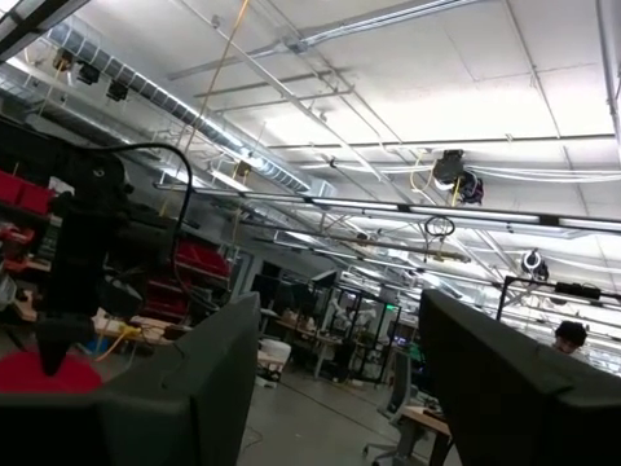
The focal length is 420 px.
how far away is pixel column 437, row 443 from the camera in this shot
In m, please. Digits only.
2.728
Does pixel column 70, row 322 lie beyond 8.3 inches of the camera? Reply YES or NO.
YES
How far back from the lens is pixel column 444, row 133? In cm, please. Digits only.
391.2
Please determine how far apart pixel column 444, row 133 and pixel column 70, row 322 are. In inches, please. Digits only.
154.1
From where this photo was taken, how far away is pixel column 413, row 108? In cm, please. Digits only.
368.9
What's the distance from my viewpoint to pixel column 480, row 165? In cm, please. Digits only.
420.7
